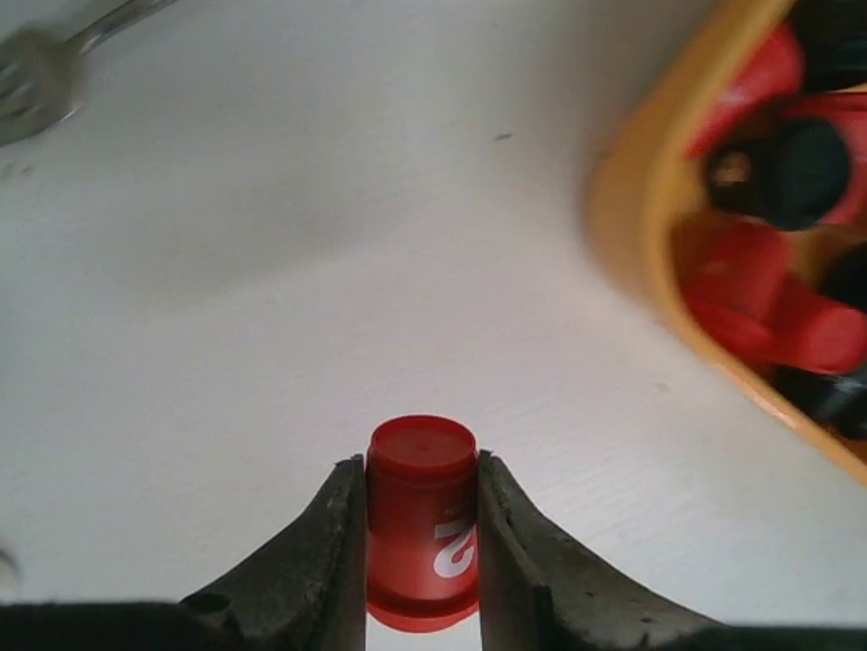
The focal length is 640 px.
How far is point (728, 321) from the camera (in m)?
0.222
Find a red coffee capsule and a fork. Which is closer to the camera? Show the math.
Red coffee capsule: pixel (422, 457), depth ≈ 13.5 cm
Fork: pixel (13, 91), depth ≈ 19.3 cm
Compare the depths: 13.5 < 19.3
Closer to the camera: red coffee capsule
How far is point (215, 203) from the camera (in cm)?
21.4
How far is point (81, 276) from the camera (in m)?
0.215
